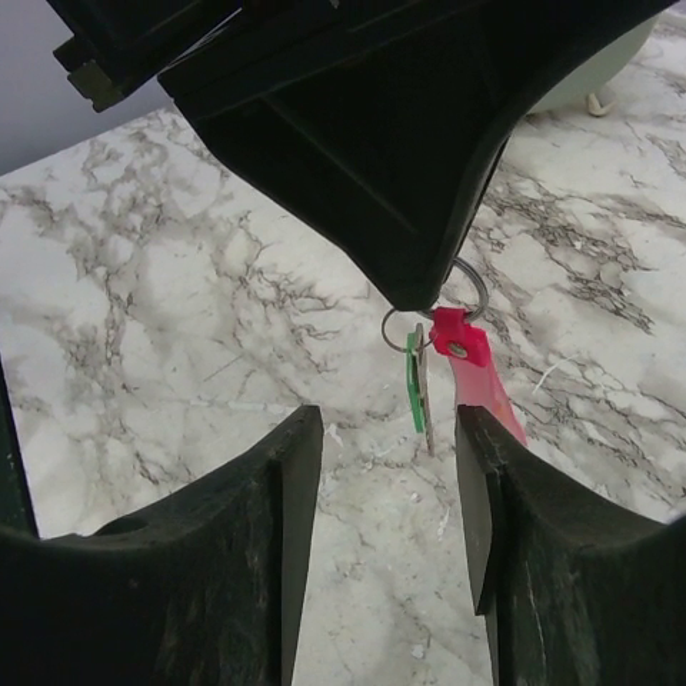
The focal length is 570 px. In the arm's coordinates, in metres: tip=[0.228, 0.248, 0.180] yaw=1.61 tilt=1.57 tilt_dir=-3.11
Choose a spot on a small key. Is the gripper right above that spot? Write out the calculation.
Small key: pixel (416, 356)
Spot straight below the gripper: (438, 595)
Error right in the picture ~ 0.006 m (measured in the arm's xy plane; from this camera angle, the point appears left of the landing spot)
Error up in the picture ~ 0.036 m
Picture right, in the arm's axes = (cos(yaw), sin(yaw)) = (cos(1.61), sin(1.61)) = (-0.039, 0.999)
Picture up, in the arm's axes = (-sin(yaw), cos(yaw)) = (-0.999, -0.039)
Move = error right * picture right + error up * picture up = 0.006 * (-0.039, 0.999) + 0.036 * (-0.999, -0.039) = (-0.036, 0.005) m
New position = tip + move = (0.228, 0.248) + (-0.036, 0.005) = (0.192, 0.253) m
Distance to move = sqrt((-0.036)**2 + 0.005**2) = 0.036 m
Lined up (within 0.02 m)? 0.036 >= 0.02, so no
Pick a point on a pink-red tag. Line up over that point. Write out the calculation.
Pink-red tag: pixel (460, 342)
Spot straight below the gripper: (438, 595)
Error right in the picture ~ 0.021 m
Error up in the picture ~ 0.033 m
Picture right, in the arm's axes = (cos(yaw), sin(yaw)) = (cos(1.61), sin(1.61)) = (-0.039, 0.999)
Picture up, in the arm's axes = (-sin(yaw), cos(yaw)) = (-0.999, -0.039)
Move = error right * picture right + error up * picture up = 0.021 * (-0.039, 0.999) + 0.033 * (-0.999, -0.039) = (-0.034, 0.020) m
New position = tip + move = (0.228, 0.248) + (-0.034, 0.020) = (0.194, 0.268) m
Distance to move = sqrt((-0.034)**2 + 0.020**2) = 0.039 m
Already lined up (within 0.02 m)? 0.039 >= 0.02, so no
